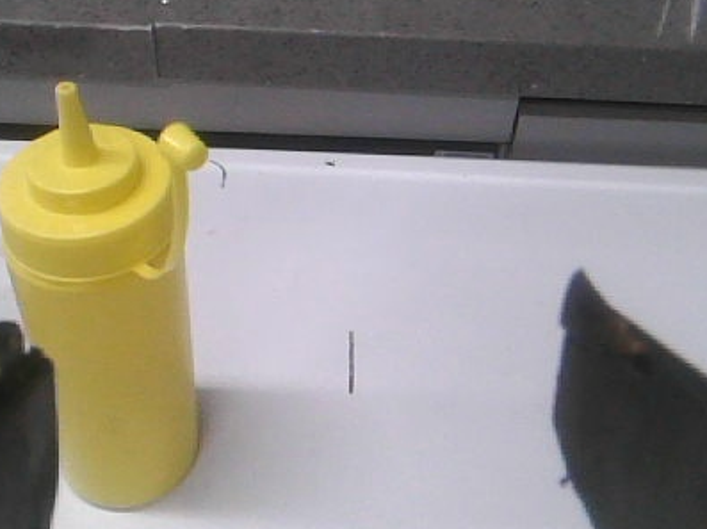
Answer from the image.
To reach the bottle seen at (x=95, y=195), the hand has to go left.
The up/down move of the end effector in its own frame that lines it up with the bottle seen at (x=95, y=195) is 4.5 cm down.
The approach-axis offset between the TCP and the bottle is 16.0 cm.
